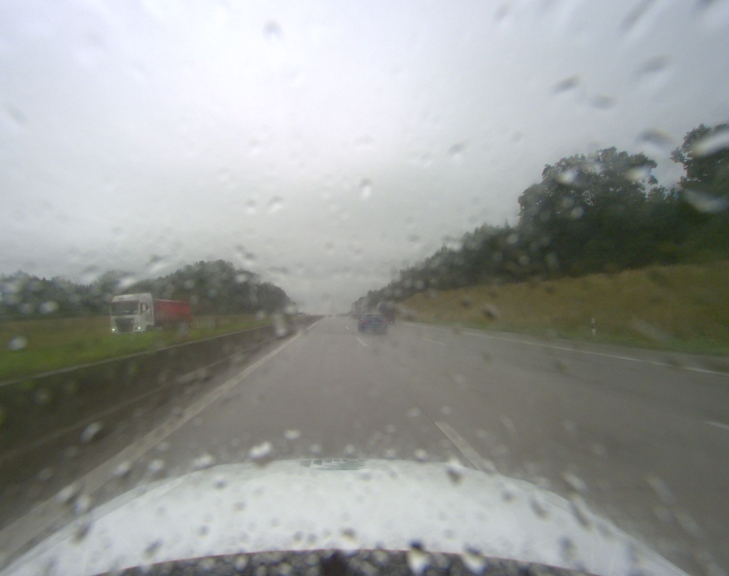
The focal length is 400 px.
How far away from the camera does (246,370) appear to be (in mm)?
10336

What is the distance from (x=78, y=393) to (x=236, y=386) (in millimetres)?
3952

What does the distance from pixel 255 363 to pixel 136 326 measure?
2488 centimetres

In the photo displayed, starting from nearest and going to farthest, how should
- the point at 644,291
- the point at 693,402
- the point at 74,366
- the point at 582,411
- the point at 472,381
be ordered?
1. the point at 74,366
2. the point at 582,411
3. the point at 693,402
4. the point at 472,381
5. the point at 644,291

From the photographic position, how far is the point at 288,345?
1771 cm

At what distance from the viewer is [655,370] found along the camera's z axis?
10.2 meters

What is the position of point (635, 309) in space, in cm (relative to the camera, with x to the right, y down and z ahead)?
(1507, 126, 2407)

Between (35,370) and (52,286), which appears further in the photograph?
(52,286)

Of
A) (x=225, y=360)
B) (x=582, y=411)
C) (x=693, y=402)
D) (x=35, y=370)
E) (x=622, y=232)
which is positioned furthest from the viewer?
(x=622, y=232)

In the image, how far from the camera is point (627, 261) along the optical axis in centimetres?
6454

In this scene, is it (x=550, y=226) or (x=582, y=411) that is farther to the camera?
(x=550, y=226)

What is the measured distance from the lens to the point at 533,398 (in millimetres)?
6861

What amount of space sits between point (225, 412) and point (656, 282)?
28.1 metres

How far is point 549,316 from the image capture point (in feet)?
98.2

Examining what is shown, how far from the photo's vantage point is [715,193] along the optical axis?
21.8 meters

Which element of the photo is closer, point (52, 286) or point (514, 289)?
point (514, 289)

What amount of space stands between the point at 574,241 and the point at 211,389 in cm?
7186

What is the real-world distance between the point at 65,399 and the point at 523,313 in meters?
36.1

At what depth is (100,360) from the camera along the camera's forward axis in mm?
5113

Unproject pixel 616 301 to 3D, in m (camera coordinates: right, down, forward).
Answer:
(15.74, 0.94, 26.99)

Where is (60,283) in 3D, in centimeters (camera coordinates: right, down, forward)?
(-4639, -68, 5606)

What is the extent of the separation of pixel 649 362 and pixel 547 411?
7.57 m

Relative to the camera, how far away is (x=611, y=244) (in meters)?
65.4
